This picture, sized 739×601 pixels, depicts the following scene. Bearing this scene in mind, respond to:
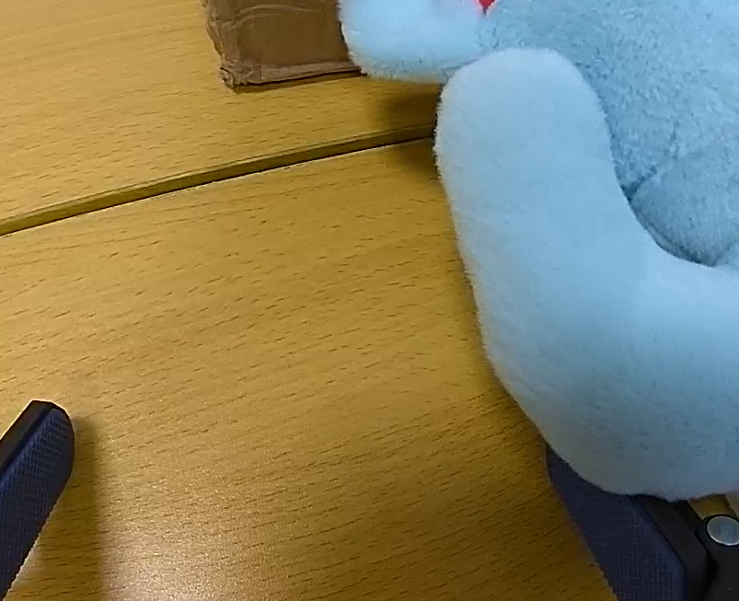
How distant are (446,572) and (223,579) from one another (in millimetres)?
42

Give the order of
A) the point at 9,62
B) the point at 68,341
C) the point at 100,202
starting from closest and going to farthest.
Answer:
the point at 68,341
the point at 100,202
the point at 9,62

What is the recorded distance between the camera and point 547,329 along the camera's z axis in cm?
6.6

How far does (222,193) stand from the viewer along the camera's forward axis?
5.61 inches

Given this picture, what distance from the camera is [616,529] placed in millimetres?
79

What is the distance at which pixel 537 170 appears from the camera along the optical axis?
6.5cm

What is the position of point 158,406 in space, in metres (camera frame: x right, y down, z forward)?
(-0.044, 0.023, 0.112)

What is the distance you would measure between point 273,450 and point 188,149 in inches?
3.44

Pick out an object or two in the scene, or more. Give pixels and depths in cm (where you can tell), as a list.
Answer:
- yellow wooden bench [44, 179]: 13.8 cm
- blue plush toy [670, 198]

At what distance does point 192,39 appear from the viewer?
0.177 meters

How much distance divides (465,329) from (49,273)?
102 mm

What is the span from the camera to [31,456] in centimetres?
8.4

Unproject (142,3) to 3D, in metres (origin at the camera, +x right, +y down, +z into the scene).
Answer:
(-0.089, -0.117, 0.189)

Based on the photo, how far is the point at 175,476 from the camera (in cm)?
10.5

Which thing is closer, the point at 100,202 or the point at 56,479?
the point at 56,479

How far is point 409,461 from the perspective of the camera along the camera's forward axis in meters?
0.112

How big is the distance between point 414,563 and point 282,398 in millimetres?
44

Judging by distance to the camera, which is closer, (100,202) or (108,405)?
(108,405)
